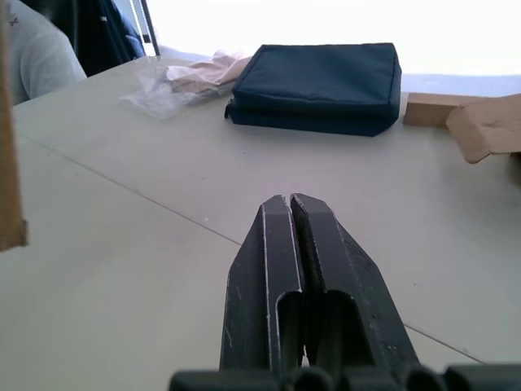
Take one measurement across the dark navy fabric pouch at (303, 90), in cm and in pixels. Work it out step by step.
True size: about 23.1 cm
Opposite edges: (233, 90), (400, 90)
Size in pixels = 400 - 233 = 167 px
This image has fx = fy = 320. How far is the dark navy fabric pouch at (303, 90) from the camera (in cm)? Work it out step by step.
Distance = focal length * true size / size in pixels = 320 * 23.1 / 167 = 44.3 cm
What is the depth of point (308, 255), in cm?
6.8
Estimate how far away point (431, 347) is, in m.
0.21
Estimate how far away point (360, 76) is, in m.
0.46
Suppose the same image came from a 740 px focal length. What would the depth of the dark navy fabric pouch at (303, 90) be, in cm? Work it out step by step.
Distance = focal length * true size / size in pixels = 740 * 23.1 / 167 = 102.4 cm
